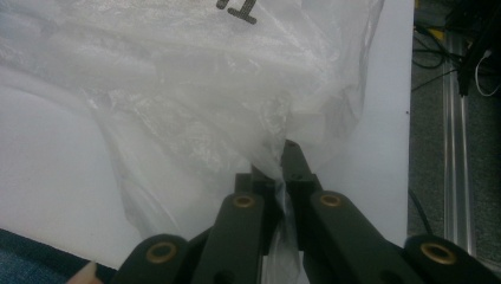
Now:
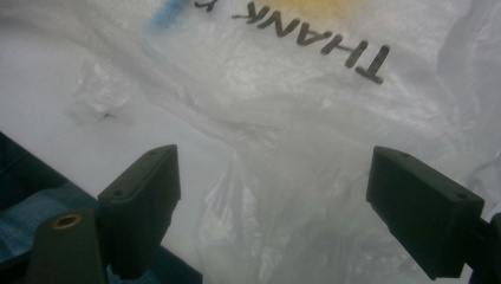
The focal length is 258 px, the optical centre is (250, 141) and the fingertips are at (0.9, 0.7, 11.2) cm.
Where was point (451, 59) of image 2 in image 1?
out of view
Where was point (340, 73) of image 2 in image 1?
[213, 14]
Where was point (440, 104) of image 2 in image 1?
[309, 39]
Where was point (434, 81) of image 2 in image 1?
[301, 16]
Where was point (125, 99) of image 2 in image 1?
out of view
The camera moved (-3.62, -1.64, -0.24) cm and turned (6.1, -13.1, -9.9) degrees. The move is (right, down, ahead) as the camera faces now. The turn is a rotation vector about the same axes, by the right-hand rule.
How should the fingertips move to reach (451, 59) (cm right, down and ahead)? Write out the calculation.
Match in image 1: out of view, so can't triangulate
Depth ~ 19.0 cm
Right of the camera ~ 15.0 cm
Down from the camera ~ -6.1 cm
Offset = (right, down, depth) - fingertips = (15.0, -6.1, 19.0) - (0.9, 0.7, 11.2) = (14.1, -6.8, 7.8) cm
Between the fingers? no
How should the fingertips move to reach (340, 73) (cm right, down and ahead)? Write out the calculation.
Match in image 1: (213, 14)
Lens distortion: small
Corrected for the turn = (213, 14) rotated by (-6.1, 13.1, 9.9) degrees = (292, 47)
Disparity in x = 292 - 340 = -48 px
Pixels from centre = 292 - 250 = 42 px
Depth = (focal length * move right - pixels from centre * move ahead) / disparity = (258 * (-3.62) - 42 * (-0.24)) / (-48) = (-933.96 - (-10.08)) / (-48) = -923.88 / (-48) = 19.2 cm
Right of the camera = (x - centre x) * depth / focal length = (340 - 250) * 19.2 / 258 = 6.7 cm
Down from the camera = (y - centre y) * depth / focal length = (73 - 141) * 19.2 / 258 = -5.1 cm
Offset = (right, down, depth) - fingertips = (6.7, -5.1, 19.2) - (0.9, 0.7, 11.2) = (5.8, -5.8, 8.0) cm
Between the fingers? no
